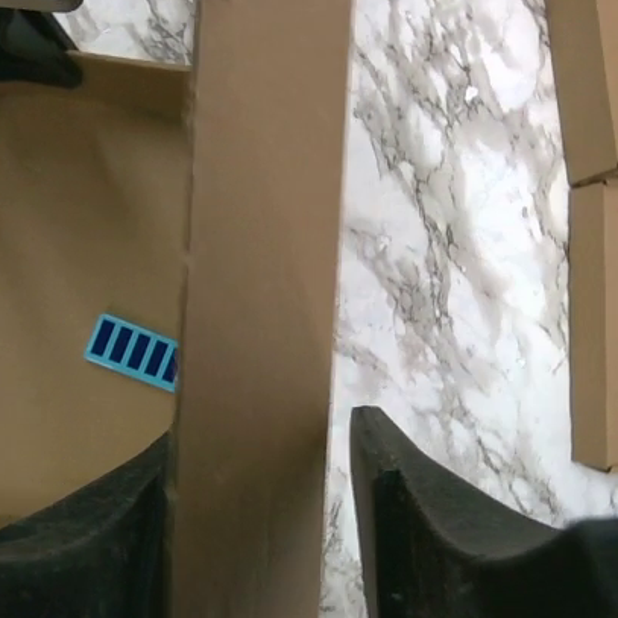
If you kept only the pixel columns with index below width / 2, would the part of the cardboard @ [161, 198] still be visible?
yes
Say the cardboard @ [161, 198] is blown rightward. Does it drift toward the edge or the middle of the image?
the middle
